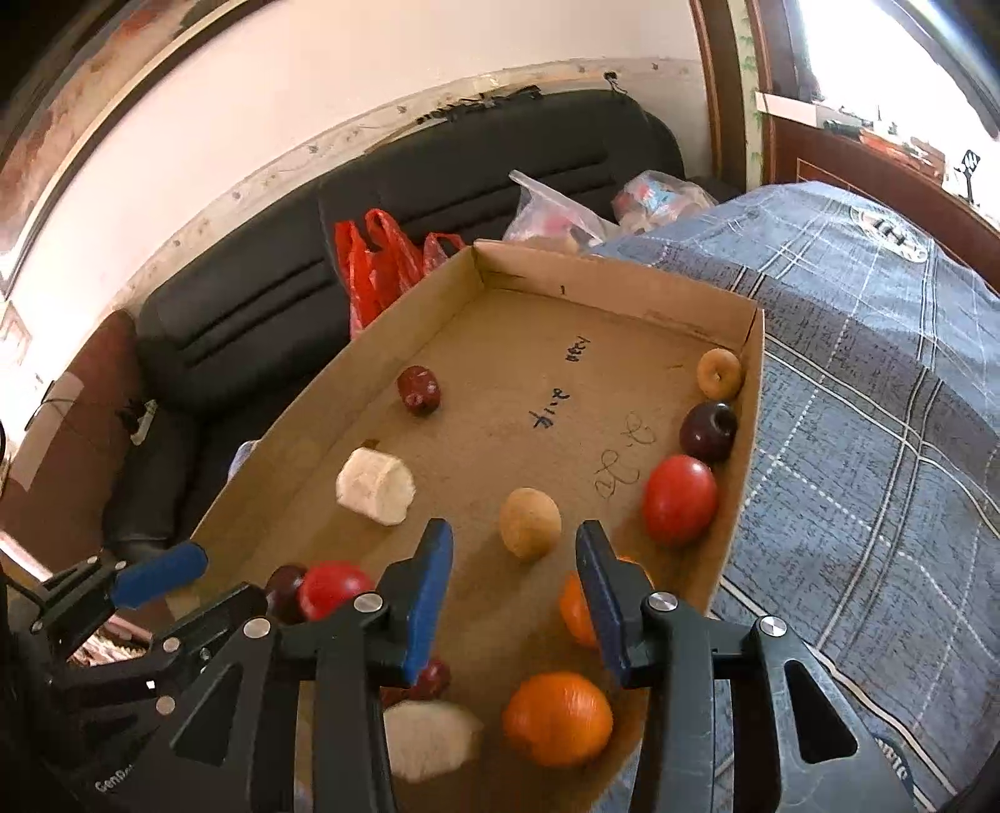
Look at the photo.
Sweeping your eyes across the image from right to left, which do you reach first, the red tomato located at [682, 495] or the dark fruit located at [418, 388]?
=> The red tomato.
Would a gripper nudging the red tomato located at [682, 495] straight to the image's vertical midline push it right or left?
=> Left.
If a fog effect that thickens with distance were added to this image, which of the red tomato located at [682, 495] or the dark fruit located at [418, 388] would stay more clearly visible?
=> The red tomato.
